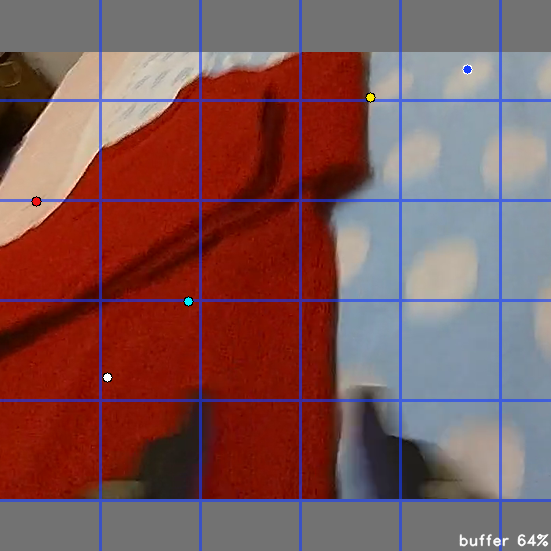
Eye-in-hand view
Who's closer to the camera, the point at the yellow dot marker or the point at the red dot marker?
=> The point at the yellow dot marker
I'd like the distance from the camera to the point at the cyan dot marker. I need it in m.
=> 0.249 meters
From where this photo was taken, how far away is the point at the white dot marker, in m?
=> 0.257 meters
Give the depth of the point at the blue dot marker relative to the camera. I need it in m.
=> 0.232 meters
